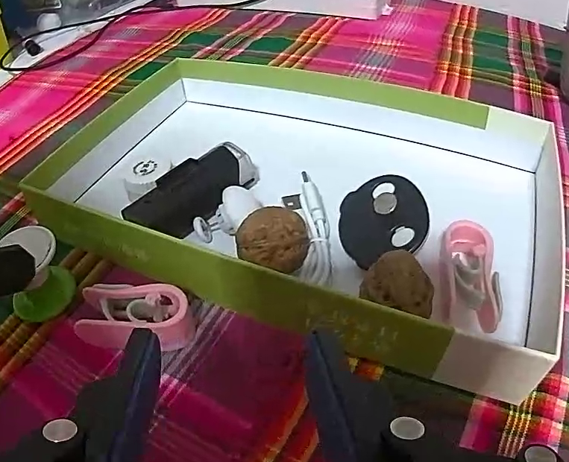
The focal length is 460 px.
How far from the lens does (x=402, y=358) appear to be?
15.7 cm

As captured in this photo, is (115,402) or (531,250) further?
(531,250)

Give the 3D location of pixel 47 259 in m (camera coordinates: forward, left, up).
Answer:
(0.171, 0.098, -0.012)

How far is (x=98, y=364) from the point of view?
6.65 inches

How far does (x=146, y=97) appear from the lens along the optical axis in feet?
0.90

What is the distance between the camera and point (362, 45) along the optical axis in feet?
1.27

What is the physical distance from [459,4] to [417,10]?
0.233ft

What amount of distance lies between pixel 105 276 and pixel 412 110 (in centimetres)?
18.8

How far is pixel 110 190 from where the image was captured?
0.25 metres

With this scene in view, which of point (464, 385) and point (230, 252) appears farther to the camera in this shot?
point (230, 252)

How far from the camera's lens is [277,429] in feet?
0.49

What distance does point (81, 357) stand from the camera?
0.17m

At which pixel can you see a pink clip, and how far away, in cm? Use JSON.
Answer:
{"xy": [134, 309], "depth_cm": 17.6}

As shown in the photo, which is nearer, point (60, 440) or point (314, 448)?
point (60, 440)

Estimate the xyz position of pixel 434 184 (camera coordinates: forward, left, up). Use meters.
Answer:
(0.237, -0.081, 0.025)

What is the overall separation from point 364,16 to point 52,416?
44.8 centimetres

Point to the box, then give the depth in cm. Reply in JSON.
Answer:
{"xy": [231, 279], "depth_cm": 16.8}

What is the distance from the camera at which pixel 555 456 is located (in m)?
0.07

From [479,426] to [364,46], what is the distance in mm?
333
